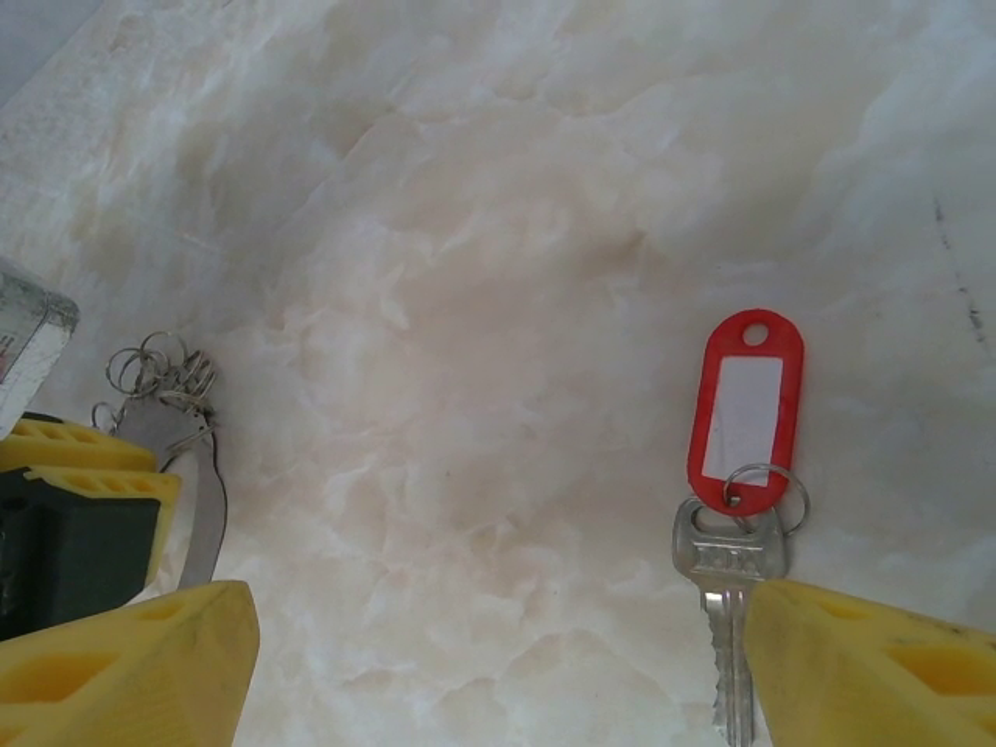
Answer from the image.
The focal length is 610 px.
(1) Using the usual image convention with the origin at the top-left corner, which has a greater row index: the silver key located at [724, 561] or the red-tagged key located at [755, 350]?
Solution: the silver key
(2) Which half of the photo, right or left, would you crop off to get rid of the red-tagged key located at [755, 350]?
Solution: right
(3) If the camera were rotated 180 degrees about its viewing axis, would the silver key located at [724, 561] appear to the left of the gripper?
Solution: yes
